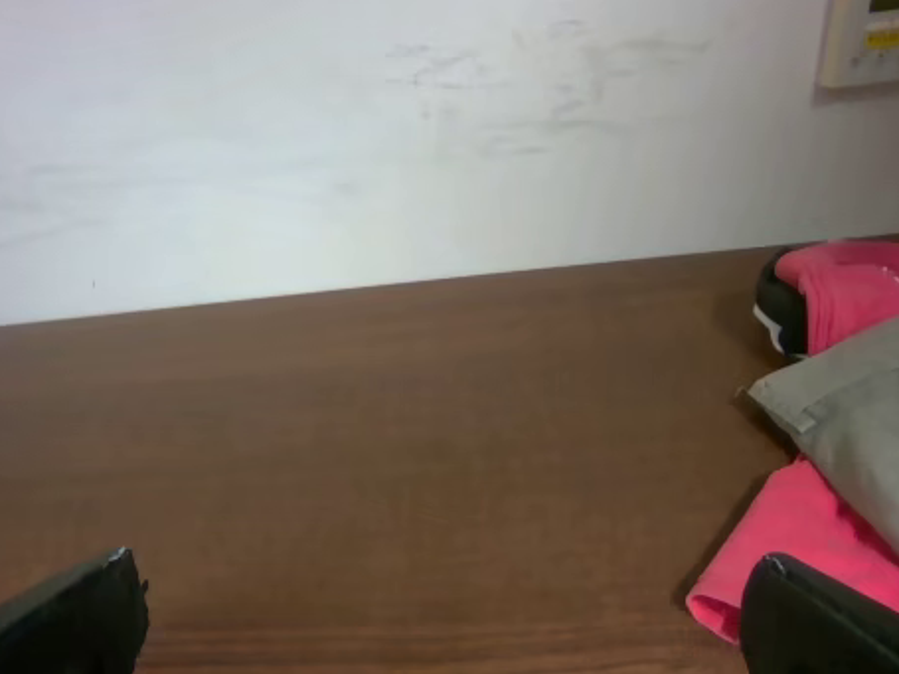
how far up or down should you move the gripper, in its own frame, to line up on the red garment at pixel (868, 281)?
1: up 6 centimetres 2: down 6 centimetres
2
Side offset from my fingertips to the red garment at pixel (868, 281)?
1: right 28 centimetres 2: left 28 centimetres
1
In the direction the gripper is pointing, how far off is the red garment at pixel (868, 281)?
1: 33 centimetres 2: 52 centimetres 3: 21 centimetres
1
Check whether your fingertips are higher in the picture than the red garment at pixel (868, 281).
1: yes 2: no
2
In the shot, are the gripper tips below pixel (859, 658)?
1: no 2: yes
1
